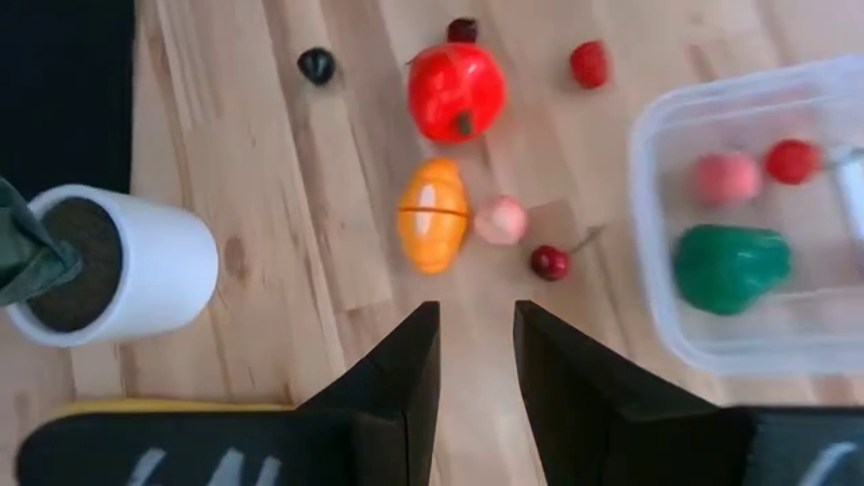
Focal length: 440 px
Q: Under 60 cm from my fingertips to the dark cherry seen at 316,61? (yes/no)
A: yes
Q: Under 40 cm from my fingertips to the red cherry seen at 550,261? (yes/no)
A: yes
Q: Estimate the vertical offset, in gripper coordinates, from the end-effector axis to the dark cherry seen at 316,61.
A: up: 6.7 cm
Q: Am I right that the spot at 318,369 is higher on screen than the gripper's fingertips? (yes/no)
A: no
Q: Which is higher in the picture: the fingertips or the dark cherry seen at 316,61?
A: the dark cherry seen at 316,61
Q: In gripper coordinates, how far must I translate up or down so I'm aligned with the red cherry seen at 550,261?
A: down: 4.4 cm
